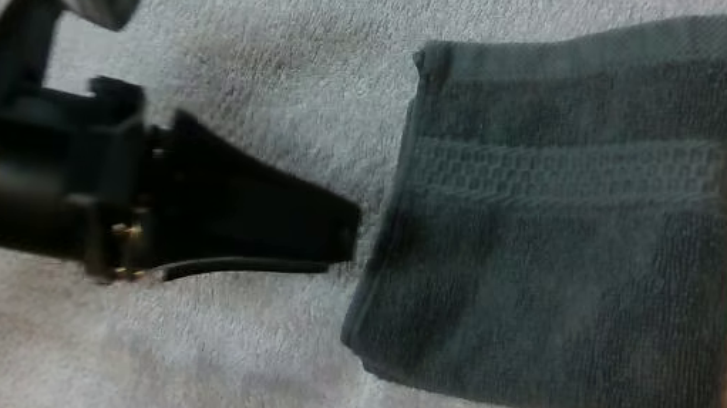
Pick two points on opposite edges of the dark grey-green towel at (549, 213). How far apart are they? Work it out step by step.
True span: about 16.1 cm
Edge pixels: (529, 407), (568, 41)
Apparent span = sqrt((568 - 529)^2 + (407 - 41)^2) = 368 px
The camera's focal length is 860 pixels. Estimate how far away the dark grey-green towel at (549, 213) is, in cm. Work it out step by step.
Distance = focal length * true span / apparent span = 860 * 16.1 / 368 = 37.6 cm
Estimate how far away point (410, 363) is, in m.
0.37
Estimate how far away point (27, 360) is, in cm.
49.5
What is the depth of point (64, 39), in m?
0.56
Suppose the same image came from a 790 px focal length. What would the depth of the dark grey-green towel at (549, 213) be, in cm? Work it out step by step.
Distance = focal length * true span / apparent span = 790 * 16.1 / 368 = 34.6 cm
